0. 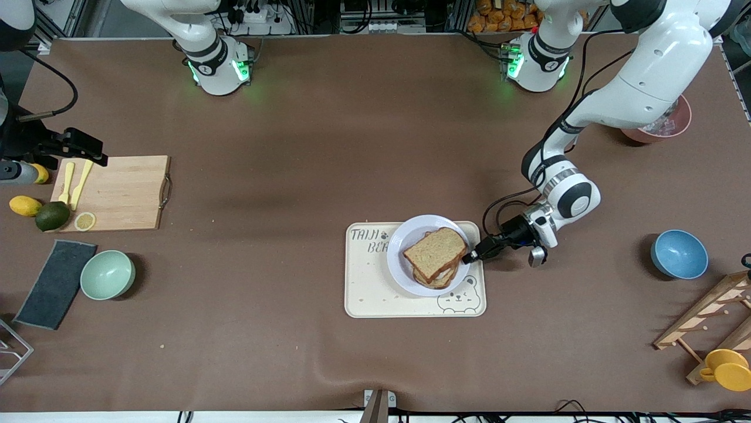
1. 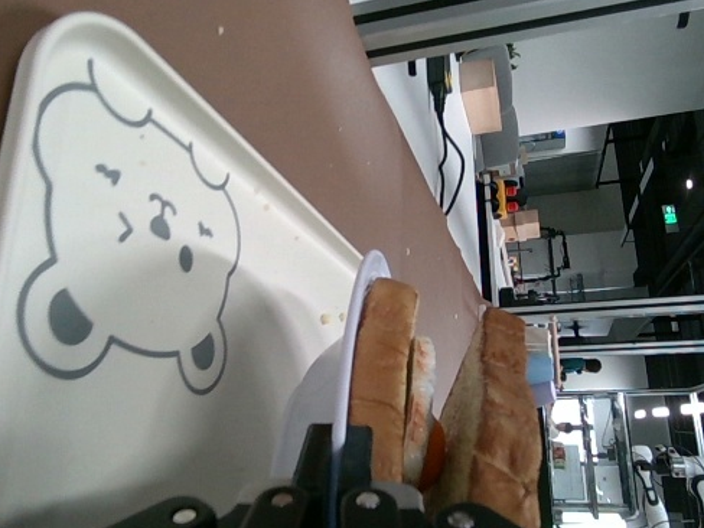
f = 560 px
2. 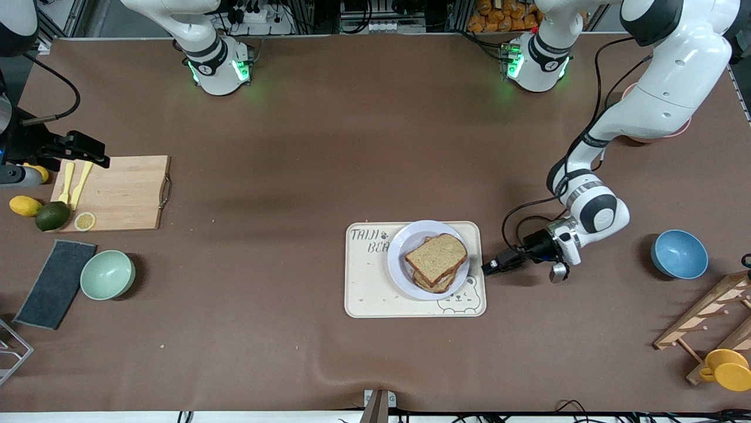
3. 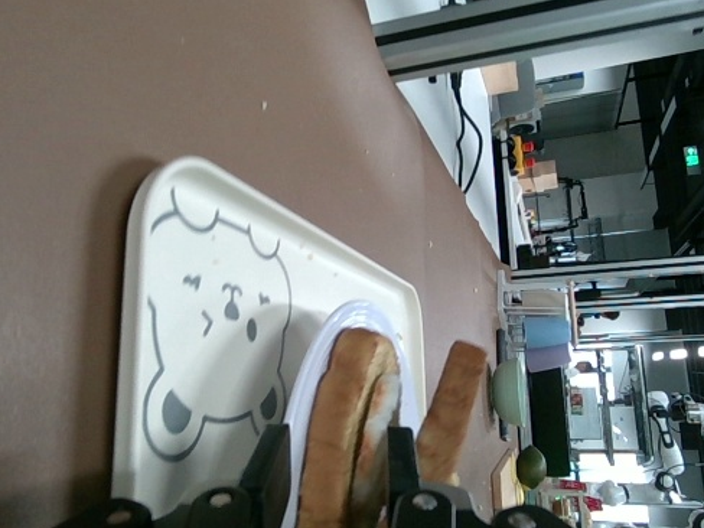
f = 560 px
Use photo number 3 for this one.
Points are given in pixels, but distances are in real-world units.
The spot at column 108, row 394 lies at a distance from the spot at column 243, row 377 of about 0.08 metres.
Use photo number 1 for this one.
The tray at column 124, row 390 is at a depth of 0.18 metres.
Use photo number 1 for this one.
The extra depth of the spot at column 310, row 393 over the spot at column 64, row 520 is 0.09 metres.
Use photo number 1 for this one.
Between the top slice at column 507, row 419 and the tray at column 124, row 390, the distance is 0.13 metres.
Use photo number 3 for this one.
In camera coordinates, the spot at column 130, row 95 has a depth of 0.20 metres.
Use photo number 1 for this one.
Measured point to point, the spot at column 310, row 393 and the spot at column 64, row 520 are 0.11 metres apart.
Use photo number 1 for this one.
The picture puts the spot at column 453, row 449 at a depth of 0.19 metres.
